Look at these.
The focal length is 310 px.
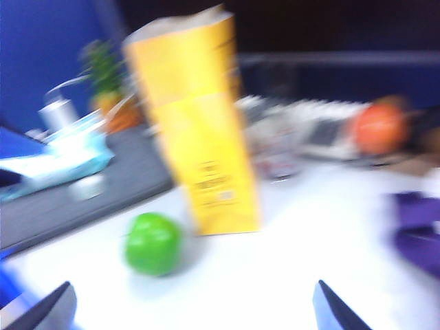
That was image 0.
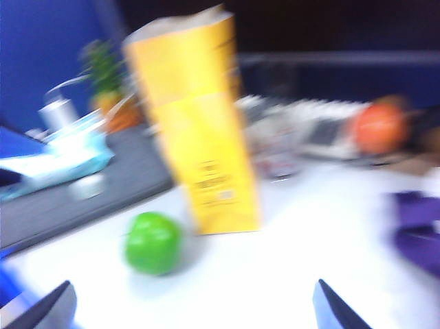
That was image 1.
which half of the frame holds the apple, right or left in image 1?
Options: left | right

left

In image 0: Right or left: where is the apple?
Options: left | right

left

